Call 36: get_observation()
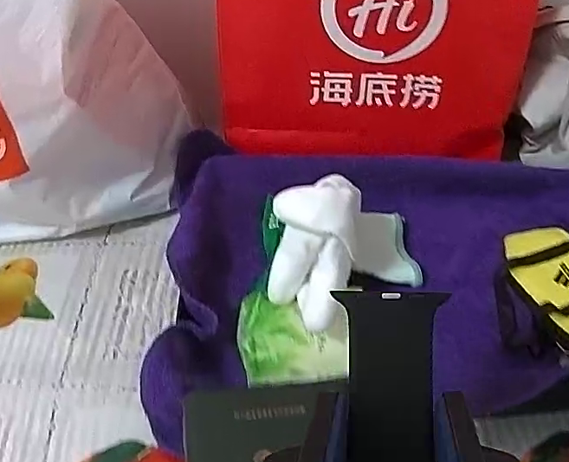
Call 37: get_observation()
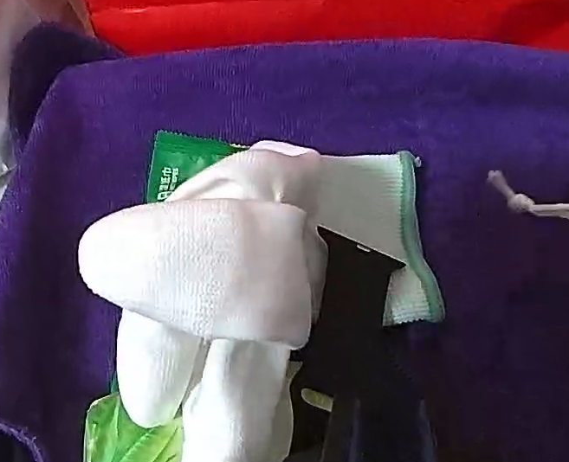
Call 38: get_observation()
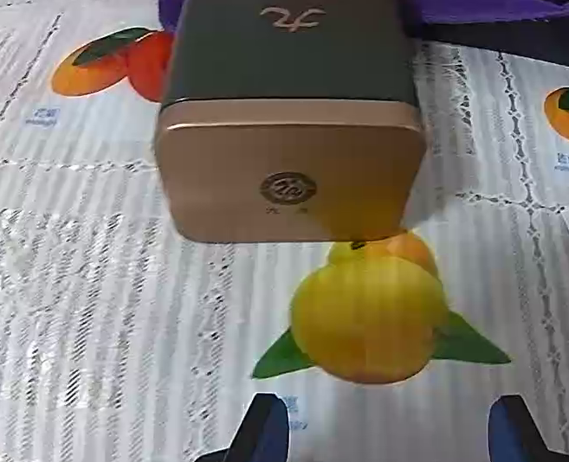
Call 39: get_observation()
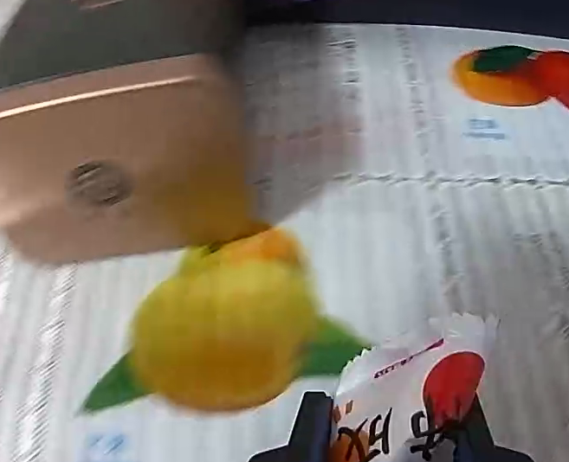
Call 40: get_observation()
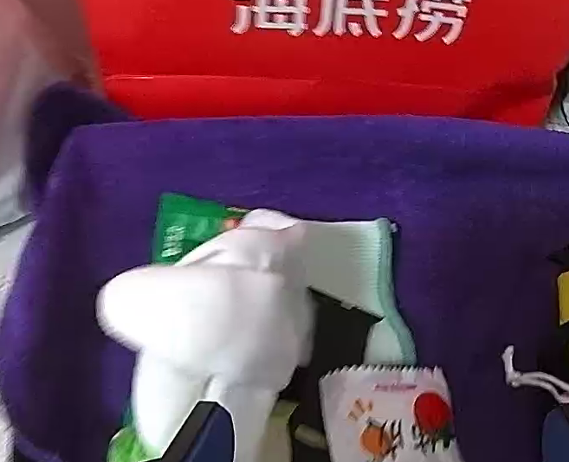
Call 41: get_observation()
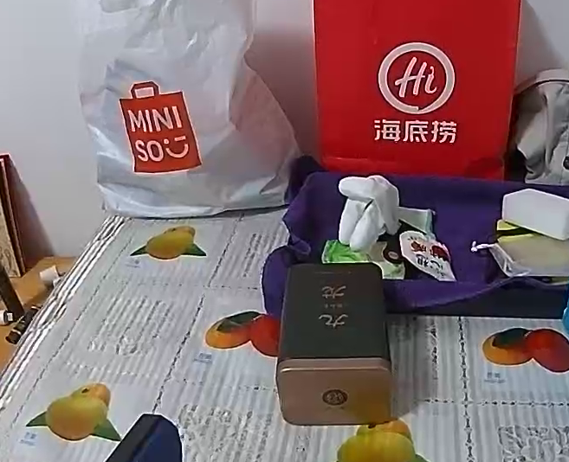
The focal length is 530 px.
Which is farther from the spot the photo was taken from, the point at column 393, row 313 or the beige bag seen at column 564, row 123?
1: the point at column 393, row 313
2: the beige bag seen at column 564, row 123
2
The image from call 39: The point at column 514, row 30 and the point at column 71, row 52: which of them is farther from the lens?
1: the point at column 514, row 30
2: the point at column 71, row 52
1
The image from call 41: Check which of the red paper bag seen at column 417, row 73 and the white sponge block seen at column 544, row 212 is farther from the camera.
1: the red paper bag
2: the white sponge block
1
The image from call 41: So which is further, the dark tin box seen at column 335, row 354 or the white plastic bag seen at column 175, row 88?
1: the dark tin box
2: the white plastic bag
2
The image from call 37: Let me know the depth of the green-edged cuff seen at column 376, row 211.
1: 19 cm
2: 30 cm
1
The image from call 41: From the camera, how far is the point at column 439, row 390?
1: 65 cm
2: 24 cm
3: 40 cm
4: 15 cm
3
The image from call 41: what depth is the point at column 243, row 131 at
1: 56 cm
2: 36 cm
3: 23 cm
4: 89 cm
1
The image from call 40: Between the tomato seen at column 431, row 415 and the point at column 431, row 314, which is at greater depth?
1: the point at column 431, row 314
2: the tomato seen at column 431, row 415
1
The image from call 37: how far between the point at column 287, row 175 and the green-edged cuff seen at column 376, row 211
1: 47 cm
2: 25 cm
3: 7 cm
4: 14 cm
3
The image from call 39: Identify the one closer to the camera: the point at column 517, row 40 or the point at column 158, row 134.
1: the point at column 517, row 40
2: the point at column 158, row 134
2
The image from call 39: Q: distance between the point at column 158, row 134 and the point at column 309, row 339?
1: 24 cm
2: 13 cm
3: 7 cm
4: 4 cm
3
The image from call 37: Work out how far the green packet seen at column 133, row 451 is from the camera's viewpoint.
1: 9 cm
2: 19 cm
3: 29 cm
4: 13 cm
4
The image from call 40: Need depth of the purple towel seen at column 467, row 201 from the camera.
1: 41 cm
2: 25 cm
2
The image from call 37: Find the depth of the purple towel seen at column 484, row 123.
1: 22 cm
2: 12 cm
1
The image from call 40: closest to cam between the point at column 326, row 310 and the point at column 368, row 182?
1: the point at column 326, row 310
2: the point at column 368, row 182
1
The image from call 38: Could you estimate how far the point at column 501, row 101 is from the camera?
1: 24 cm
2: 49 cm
1
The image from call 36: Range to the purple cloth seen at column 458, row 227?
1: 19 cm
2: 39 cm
2
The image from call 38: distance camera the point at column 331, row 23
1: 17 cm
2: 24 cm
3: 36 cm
1
